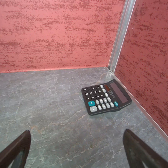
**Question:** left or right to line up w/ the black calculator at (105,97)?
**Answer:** right

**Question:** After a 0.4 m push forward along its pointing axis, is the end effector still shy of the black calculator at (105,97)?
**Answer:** no

